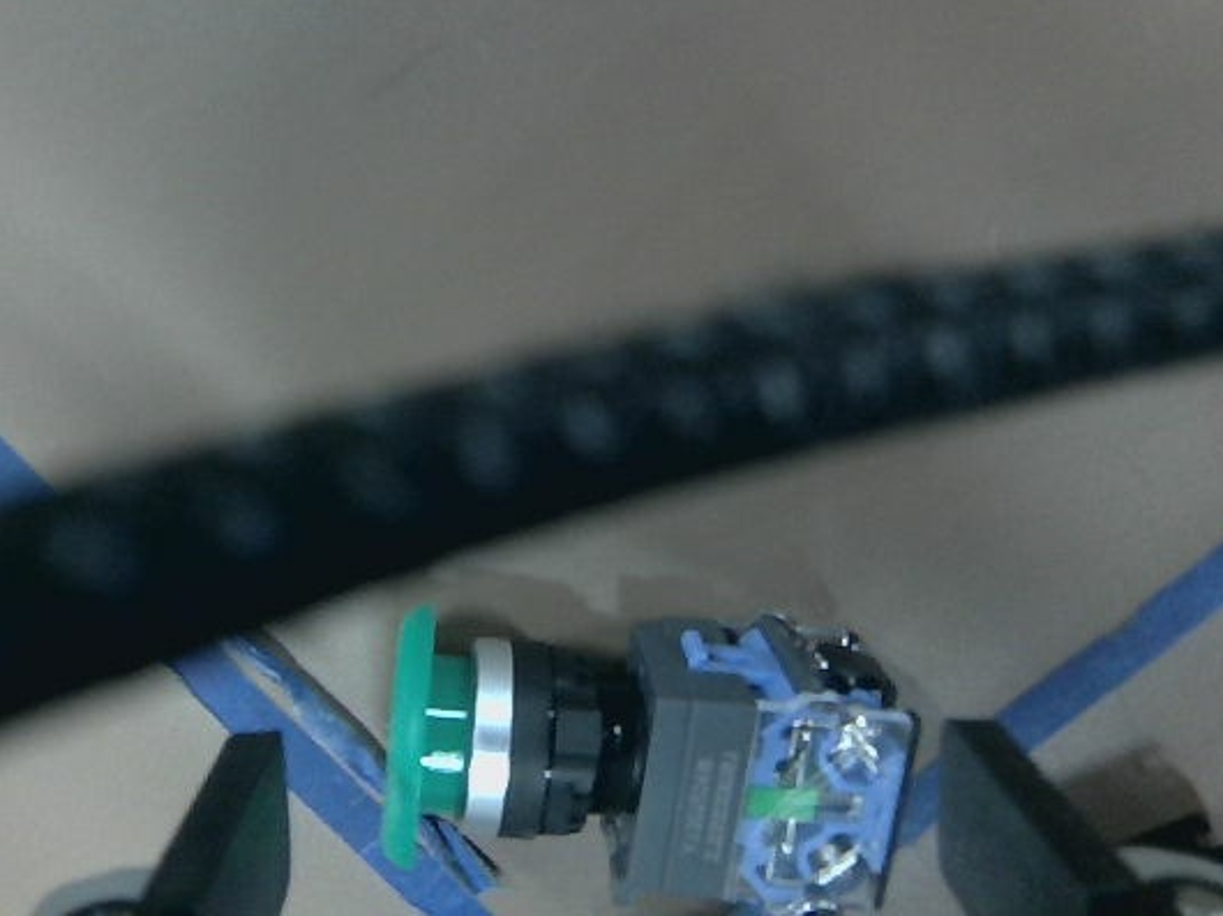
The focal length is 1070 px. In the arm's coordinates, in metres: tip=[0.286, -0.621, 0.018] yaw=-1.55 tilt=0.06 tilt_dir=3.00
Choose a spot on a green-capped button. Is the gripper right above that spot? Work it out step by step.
Green-capped button: at (640, 781)
Spot straight below the gripper: (603, 741)
Error right in the picture ≈ 0.006 m
Error up in the picture ≈ -0.006 m
Picture right, in the arm's axes = (cos(yaw), sin(yaw)) = (cos(-1.55), sin(-1.55)) = (0.021, -1.000)
Picture up, in the arm's axes = (-sin(yaw), cos(yaw)) = (1.000, 0.021)
Move = error right × picture right + error up × picture up = 0.006 × (0.021, -1.000) + (-0.006) × (1.000, 0.021) = (-0.006, -0.006) m
New position = tip + move = (0.286, -0.621) + (-0.006, -0.006) = (0.280, -0.627) m
Distance to move = √((-0.006)² + (-0.006)²) = 0.008 m
Lined up (within 0.02 m)? 0.008 < 0.02, so yes
